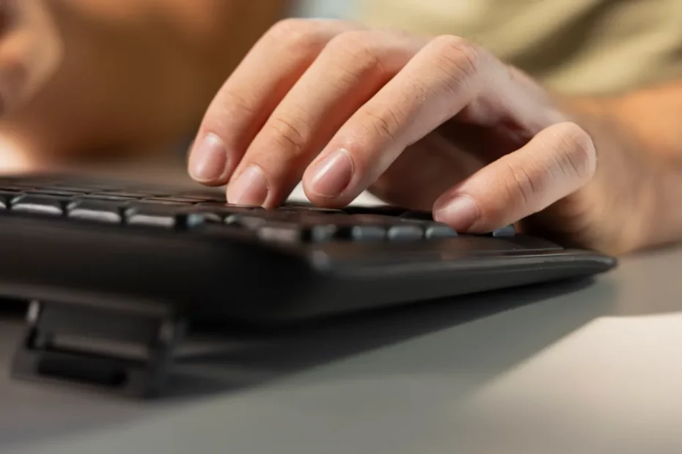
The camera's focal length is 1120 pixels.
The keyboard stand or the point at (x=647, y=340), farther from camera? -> point at (x=647, y=340)
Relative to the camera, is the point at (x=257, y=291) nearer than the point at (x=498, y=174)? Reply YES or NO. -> YES
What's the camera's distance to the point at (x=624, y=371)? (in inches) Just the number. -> 10.8
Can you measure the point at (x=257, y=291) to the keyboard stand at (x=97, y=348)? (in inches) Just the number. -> 1.9
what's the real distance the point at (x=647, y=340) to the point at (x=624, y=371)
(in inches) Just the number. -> 1.1
